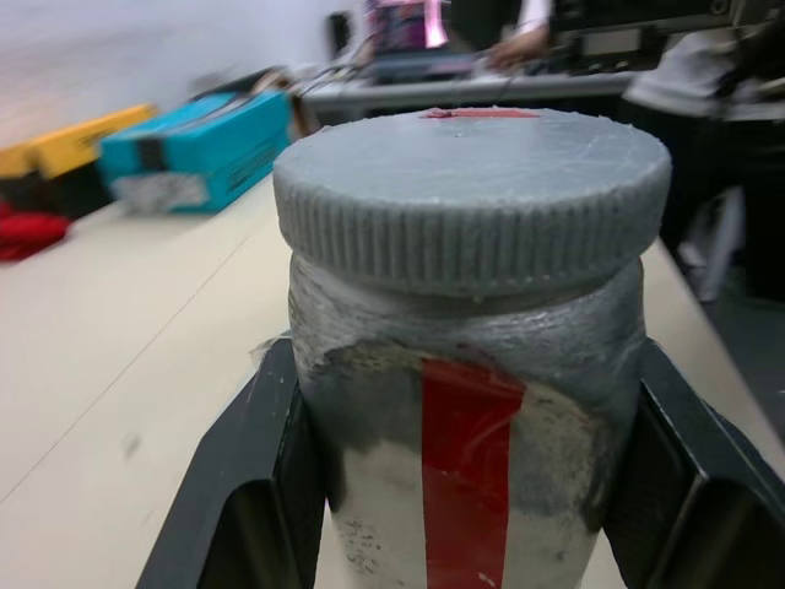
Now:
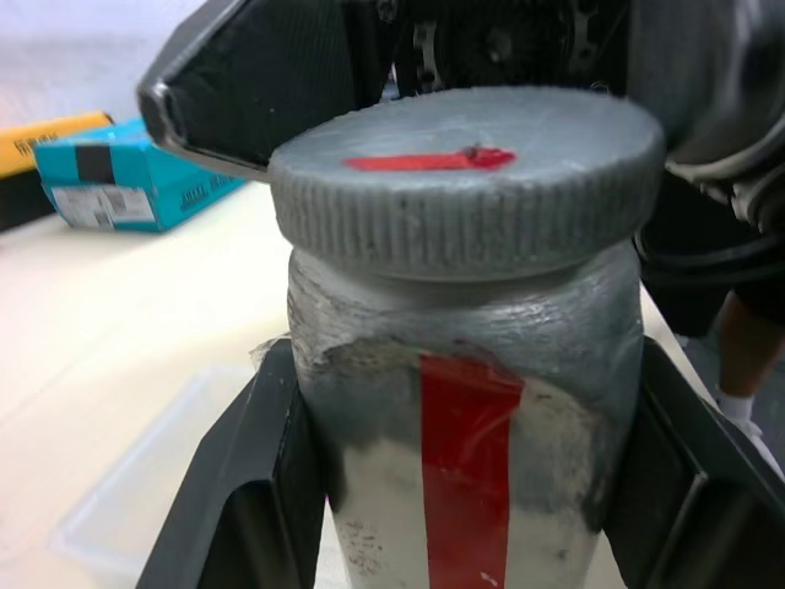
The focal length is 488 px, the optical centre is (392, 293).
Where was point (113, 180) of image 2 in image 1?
[171, 168]
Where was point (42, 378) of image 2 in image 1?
[133, 338]
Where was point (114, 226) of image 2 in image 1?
[172, 209]
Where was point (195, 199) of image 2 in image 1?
[242, 181]
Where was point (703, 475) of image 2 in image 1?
on the gripper
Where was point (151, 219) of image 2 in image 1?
[204, 200]
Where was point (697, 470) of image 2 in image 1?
on the gripper
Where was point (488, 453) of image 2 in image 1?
on the gripper
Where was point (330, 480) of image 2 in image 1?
on the gripper
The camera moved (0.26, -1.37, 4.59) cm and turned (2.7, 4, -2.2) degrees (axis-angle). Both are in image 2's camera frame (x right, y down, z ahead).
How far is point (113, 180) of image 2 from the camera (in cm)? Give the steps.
In image 1: (171, 168)
Lens distortion: small
Without the rotation = (171, 168) rotated by (-2.7, -4, 2.2) degrees = (136, 179)
Parallax in x = 136 - 113 = 23 px
Pixels from centre = 136 - 392 = -256 px
Depth = (focal length · move right - pixels from centre · move ahead) / parallax = (488 · 0.26 - (-256) · 4.59) / 23 = (126.88 - (-1175.04)) / 23 = 1301.92 / 23 = 56.6 cm
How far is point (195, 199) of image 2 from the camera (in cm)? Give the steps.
In image 1: (242, 181)
Lens distortion: small
Without the rotation = (242, 181) rotated by (-2.7, -4, 2.2) degrees = (210, 196)
Parallax in x = 210 - 195 = 15 px
Pixels from centre = 210 - 392 = -182 px
Depth = (focal length · move right - pixels from centre · move ahead) / parallax = (488 · 0.26 - (-182) · 4.59) / 15 = (126.88 - (-835.38)) / 15 = 962.26 / 15 = 64.2 cm
